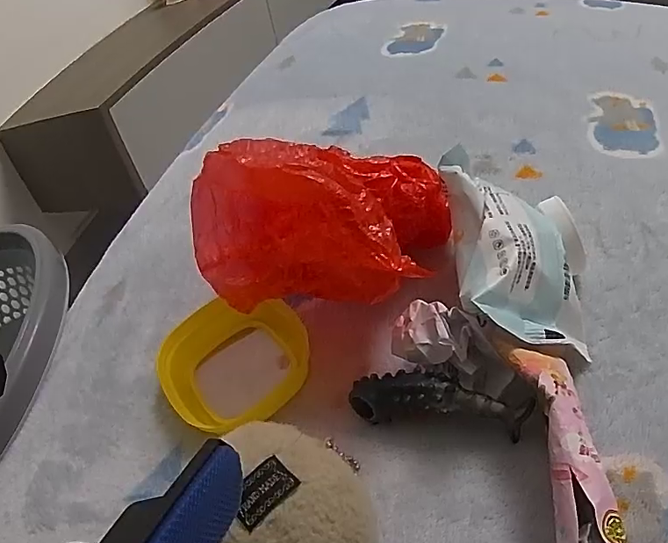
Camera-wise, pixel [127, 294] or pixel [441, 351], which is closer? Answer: pixel [441, 351]
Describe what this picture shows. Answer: Assorted items, including a crumpled plastic bag, a packet, a wrapper and a bumpy dark toy-like object, lie on a pale patterned fleecy cloth.
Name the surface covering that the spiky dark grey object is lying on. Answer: a patterned fleecy blanket
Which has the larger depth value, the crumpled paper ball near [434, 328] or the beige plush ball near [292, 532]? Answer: crumpled paper ball
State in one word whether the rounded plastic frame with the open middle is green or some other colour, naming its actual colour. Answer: Yellow
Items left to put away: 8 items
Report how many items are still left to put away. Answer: 8 items
